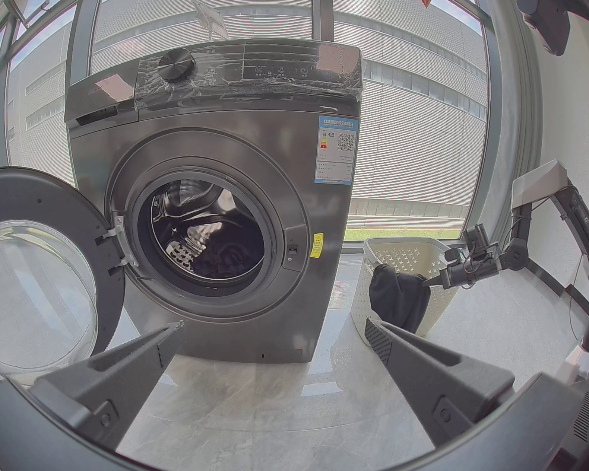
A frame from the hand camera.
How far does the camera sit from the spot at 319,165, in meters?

0.305 meters

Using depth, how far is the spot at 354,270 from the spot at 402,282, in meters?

0.636 meters

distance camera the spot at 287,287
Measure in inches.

16.7 inches

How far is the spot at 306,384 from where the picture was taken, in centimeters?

53.3 centimeters

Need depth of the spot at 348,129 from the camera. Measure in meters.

0.283 meters

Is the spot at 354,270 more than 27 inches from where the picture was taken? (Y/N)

Y

